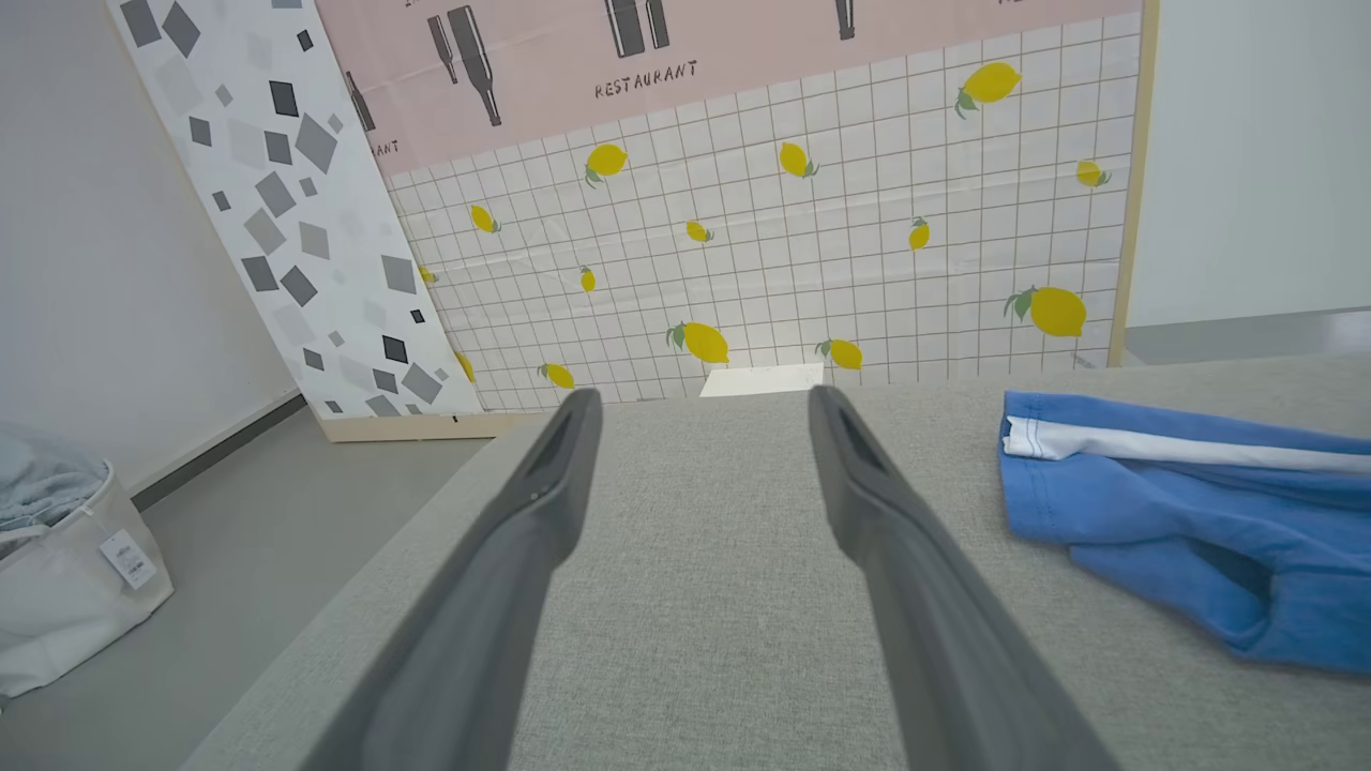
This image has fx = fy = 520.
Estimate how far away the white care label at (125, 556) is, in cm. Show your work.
Real size ≈ 10.6 cm
Edges: (110, 537), (146, 581)
Size in the image = √((146 − 110)² + (581 − 537)²) = 57 px
Distance from the camera = focal length × real size / size in the image = 520 × 10.6 / 57 = 96.7 cm
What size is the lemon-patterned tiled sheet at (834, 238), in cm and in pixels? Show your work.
Real size ≈ 123.8 cm
Edges: (439, 307), (1126, 188)
Size in the image = √((1126 − 439)² + (307 − 188)²) = 697 px
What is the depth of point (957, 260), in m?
0.83
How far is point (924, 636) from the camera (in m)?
0.06
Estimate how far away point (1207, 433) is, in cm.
25.5
